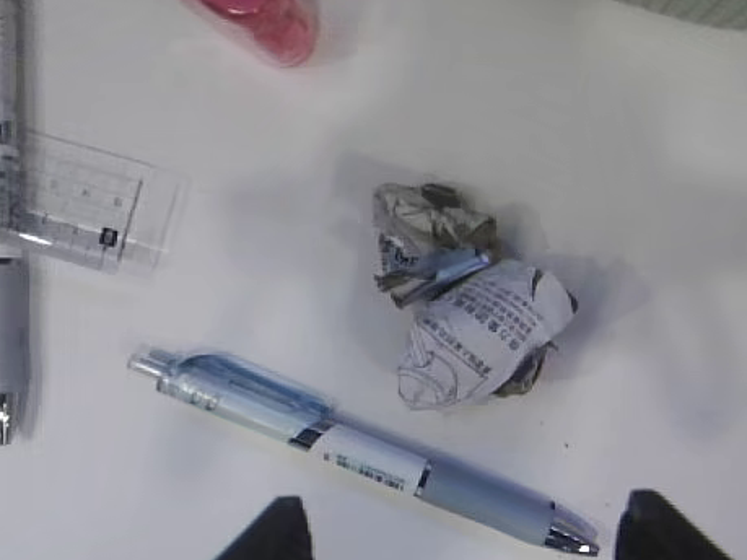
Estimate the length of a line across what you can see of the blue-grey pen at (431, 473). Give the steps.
True span ≈ 14.9 cm
Edges: (142, 351), (596, 544)
Apparent span = √((596 - 142)² + (544 - 351)²) = 493 px
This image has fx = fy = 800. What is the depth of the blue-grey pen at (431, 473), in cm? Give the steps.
Depth = focal length · true span / apparent span = 800 · 14.9 / 493 = 24.2 cm
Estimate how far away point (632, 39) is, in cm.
23.8
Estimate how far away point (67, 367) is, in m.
0.248
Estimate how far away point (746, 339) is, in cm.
23.6
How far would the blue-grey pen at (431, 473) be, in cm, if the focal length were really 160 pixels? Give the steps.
Depth = focal length · true span / apparent span = 160 · 14.9 / 493 = 4.8 cm
